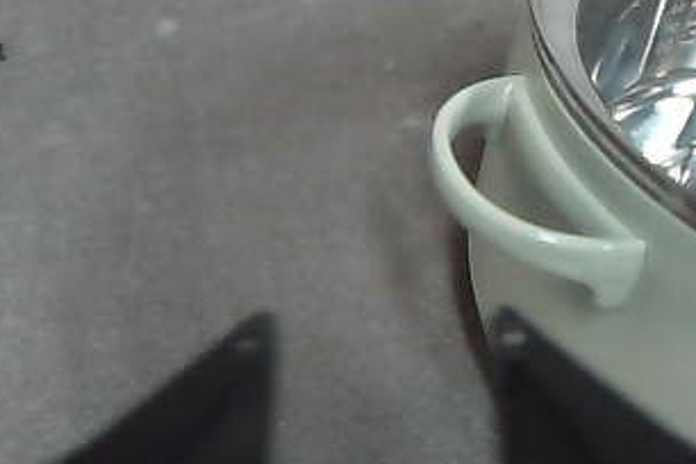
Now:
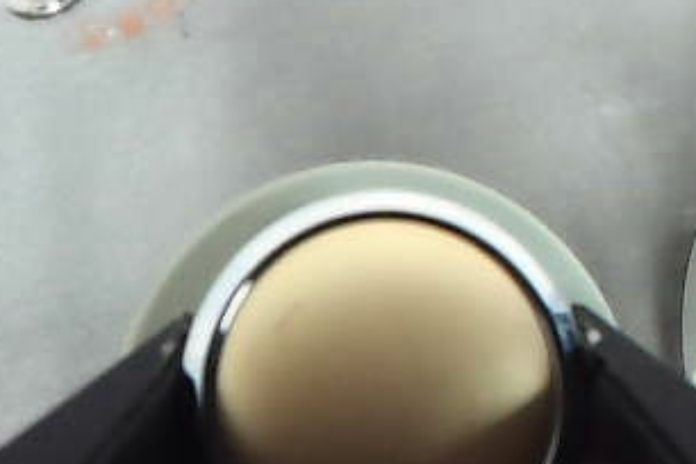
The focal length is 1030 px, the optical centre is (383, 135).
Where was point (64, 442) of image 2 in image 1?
on the gripper
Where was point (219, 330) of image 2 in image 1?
moved
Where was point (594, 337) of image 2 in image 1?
on the gripper
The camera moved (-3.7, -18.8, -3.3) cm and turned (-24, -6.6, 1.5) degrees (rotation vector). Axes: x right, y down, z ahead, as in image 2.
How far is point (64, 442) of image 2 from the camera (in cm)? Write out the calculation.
In image 1: it moves with the camera, so can't triangulate
Depth by eye ≈ 9.5 cm
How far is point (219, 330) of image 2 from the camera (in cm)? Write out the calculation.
In image 1: it moved, so can't triangulate
Depth by eye ≈ 11.2 cm
